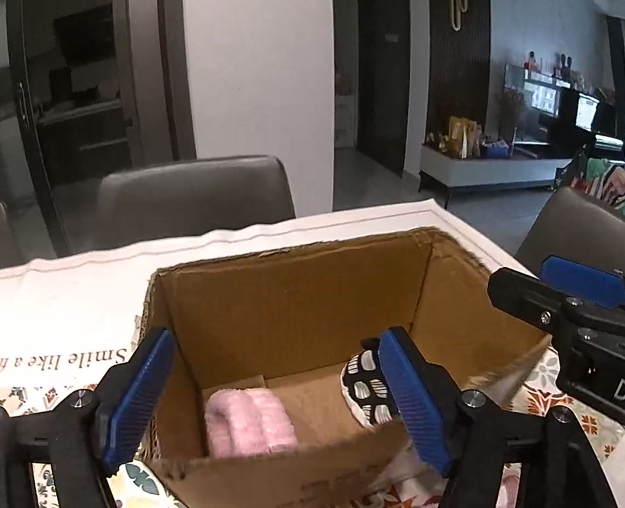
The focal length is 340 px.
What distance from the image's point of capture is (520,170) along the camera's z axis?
2341mm

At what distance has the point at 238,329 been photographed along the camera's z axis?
10.33 inches

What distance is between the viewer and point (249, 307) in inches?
9.97

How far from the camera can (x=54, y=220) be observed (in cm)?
122.0

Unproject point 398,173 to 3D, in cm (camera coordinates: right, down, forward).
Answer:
(78.0, -71.3, 292.7)

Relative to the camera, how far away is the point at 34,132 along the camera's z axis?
100.2 cm

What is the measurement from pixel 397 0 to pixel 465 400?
308.3cm

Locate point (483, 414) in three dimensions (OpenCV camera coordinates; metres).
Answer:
(0.046, 0.042, 0.074)

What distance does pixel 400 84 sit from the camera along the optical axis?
2561 millimetres

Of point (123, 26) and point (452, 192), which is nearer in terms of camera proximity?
point (123, 26)

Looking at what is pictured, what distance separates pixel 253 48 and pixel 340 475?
1.307 meters

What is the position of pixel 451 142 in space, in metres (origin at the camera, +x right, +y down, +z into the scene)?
(1.010, -0.782, 2.189)

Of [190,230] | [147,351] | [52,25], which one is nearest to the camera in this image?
[147,351]

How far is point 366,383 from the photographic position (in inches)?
10.70

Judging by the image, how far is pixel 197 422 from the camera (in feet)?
0.812

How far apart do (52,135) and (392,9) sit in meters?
3.314

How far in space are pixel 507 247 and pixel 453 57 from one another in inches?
57.00

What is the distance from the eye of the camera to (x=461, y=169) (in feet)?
7.013

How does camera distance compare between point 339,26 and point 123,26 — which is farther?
point 339,26

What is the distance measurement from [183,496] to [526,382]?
13.67 inches

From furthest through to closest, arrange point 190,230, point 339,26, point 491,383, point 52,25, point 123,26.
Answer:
1. point 339,26
2. point 52,25
3. point 123,26
4. point 190,230
5. point 491,383

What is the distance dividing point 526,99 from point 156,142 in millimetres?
3027
